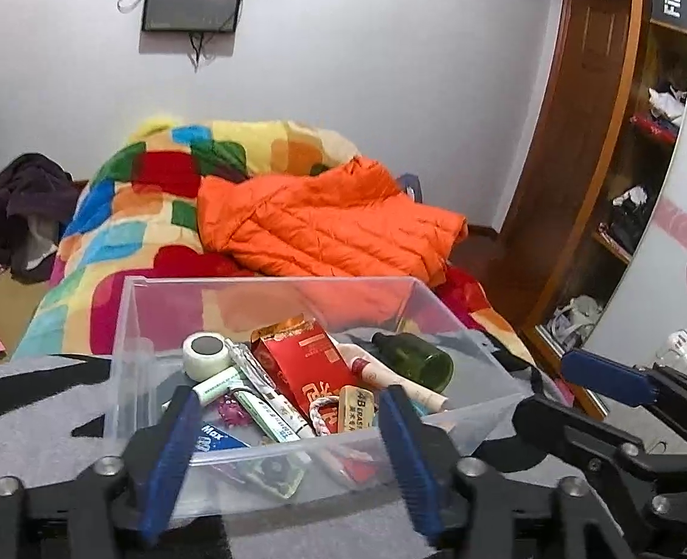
The dark green bottle at x=413, y=359 lies at roughly 0.29 metres from the camera.
From where the picture was taken, the red packet at x=300, y=362 is about 0.26 metres away.
Measured from the camera, the closer of the storage bin at x=145, y=332 and the spot at pixel x=523, y=377 is the storage bin at x=145, y=332.
Seen from the camera, the spot at pixel x=26, y=352 lies further off than the spot at pixel x=462, y=444 by about 0.11 metres.
From where the picture was taken, the pale green tube at x=221, y=383 is about 0.25 metres away.
